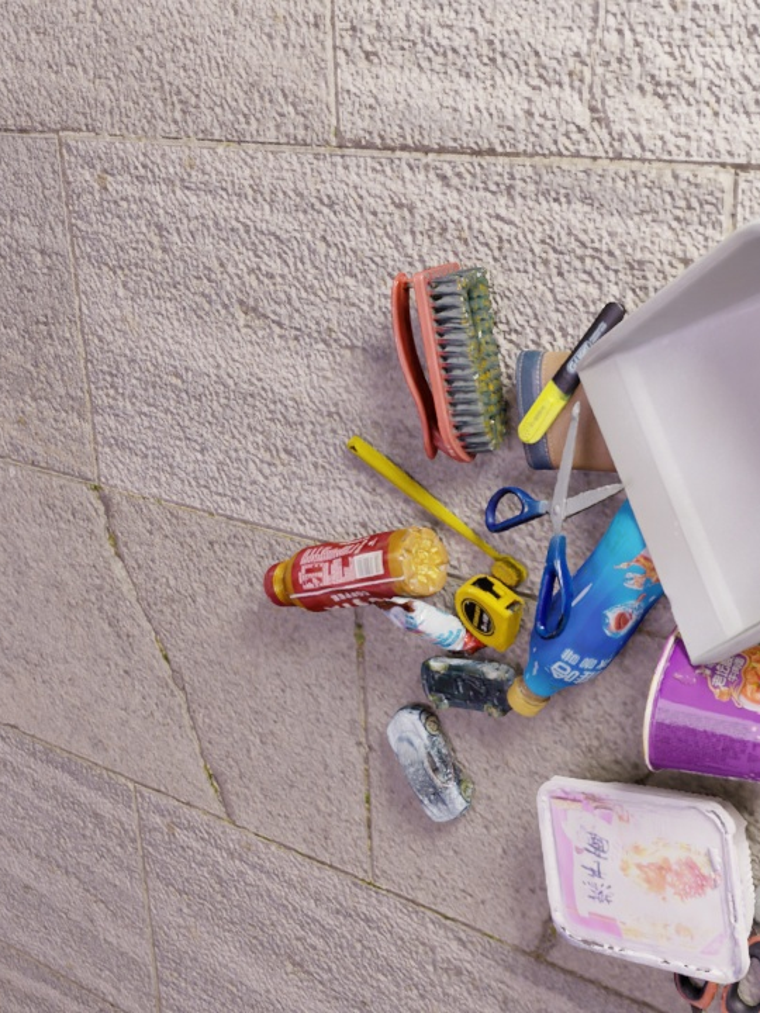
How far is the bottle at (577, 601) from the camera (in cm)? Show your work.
Opposite edges: (629, 503), (512, 709)
True size across the line of sight ~ 17.2 cm
Apparent size = sqrt((629 - 512)**2 + (709 - 503)**2) = 237 px
Focal length ~ 1290 px
Distance = focal length * true size / apparent size = 1290 * 17.2 / 237 = 93.6 cm
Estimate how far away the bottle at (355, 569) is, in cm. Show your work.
Opposite edges: (262, 584), (449, 559)
True size across the line of sight ~ 15.6 cm
Apparent size = sqrt((449 - 262)**2 + (584 - 559)**2) = 189 px
Distance = focal length * true size / apparent size = 1290 * 15.6 / 189 = 106.5 cm
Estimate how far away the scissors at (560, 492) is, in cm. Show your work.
Opposite edges: (583, 406), (487, 522)
True size across the line of sight ~ 10.6 cm
Apparent size = sqrt((583 - 487)**2 + (522 - 406)**2) = 151 px
Distance = focal length * true size / apparent size = 1290 * 10.6 / 151 = 90.6 cm
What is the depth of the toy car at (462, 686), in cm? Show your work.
Opposite edges: (420, 670), (513, 682)
True size across the line of sight ~ 7.6 cm
Apparent size = sqrt((513 - 420)**2 + (682 - 670)**2) = 94 px
Distance = focal length * true size / apparent size = 1290 * 7.6 / 94 = 104.3 cm
